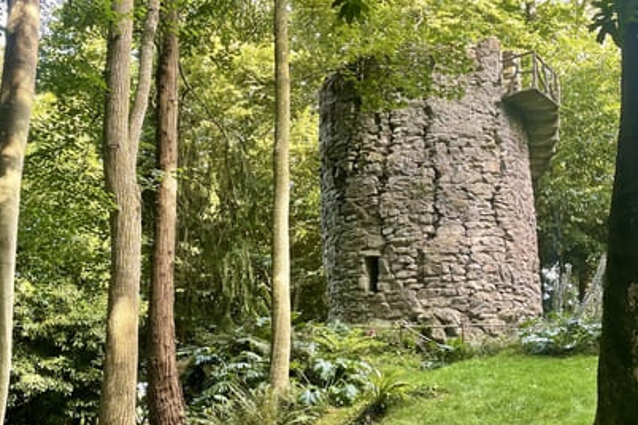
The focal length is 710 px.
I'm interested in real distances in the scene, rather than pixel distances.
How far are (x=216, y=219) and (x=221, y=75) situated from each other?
320 centimetres

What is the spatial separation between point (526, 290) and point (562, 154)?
7164 millimetres

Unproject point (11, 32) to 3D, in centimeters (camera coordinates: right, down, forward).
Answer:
(-257, -150, 588)

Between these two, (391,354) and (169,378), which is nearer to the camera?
(169,378)

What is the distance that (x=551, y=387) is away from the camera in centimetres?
843

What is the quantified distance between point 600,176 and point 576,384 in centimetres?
1241

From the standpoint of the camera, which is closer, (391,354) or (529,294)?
(391,354)

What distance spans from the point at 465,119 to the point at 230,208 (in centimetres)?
467

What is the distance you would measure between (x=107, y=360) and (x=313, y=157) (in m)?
11.3

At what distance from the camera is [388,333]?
1189 cm

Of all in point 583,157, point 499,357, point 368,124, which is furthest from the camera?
point 583,157

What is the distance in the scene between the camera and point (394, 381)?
27.8 feet

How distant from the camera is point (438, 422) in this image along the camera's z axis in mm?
7592

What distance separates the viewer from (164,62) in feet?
30.8

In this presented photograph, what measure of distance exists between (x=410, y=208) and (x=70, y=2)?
6589 millimetres

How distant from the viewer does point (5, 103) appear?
18.9 ft

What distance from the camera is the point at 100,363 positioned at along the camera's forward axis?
479 inches

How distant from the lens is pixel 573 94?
18.9 metres

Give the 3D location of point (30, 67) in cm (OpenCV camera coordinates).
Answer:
(-242, -122, 590)

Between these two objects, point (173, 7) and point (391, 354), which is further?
point (391, 354)

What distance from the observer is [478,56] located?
13.7 meters

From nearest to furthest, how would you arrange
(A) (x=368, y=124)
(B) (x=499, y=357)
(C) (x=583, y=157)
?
1. (B) (x=499, y=357)
2. (A) (x=368, y=124)
3. (C) (x=583, y=157)

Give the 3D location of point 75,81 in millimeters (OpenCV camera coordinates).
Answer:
(-3137, -1682, 9068)
